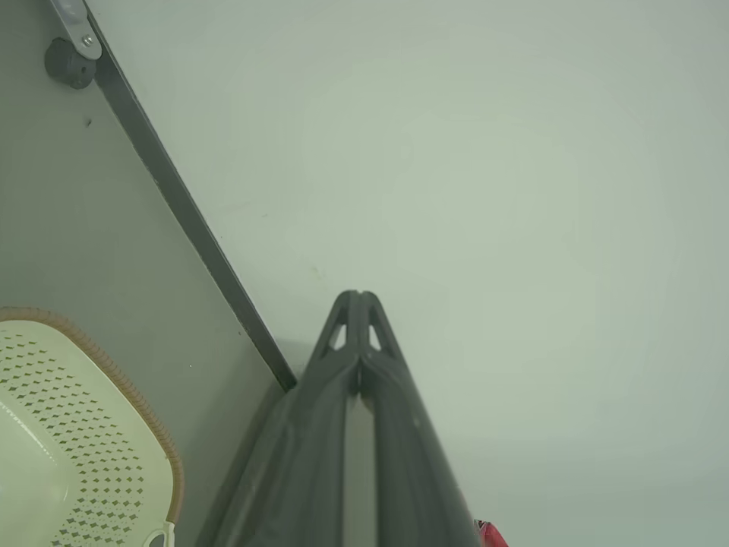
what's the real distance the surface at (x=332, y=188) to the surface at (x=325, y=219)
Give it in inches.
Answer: 2.3 in
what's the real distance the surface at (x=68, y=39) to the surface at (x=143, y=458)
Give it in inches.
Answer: 22.0 in
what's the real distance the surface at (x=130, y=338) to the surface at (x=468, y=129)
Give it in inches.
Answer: 23.7 in
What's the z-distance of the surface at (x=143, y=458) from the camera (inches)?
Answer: 16.6 in
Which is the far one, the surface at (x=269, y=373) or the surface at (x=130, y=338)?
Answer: the surface at (x=269, y=373)
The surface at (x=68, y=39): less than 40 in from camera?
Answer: yes
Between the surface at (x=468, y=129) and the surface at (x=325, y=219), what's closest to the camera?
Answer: the surface at (x=468, y=129)
